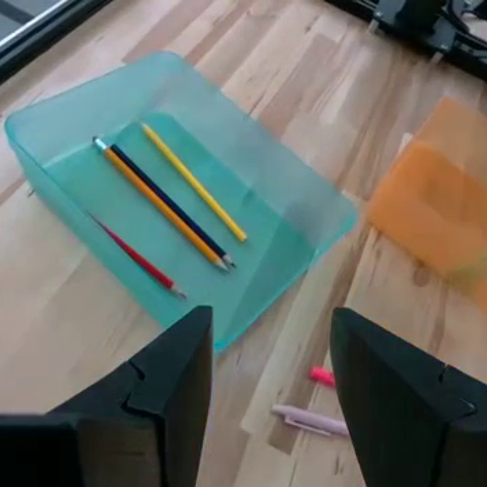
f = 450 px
camera depth of the yellow pencil at 148,131: 466 millimeters
the yellow pencil at 148,131 lateral position vs fingertips: left: 106 millimeters
Wrist camera up/down from the gripper axis toward the yellow pencil at 148,131: up
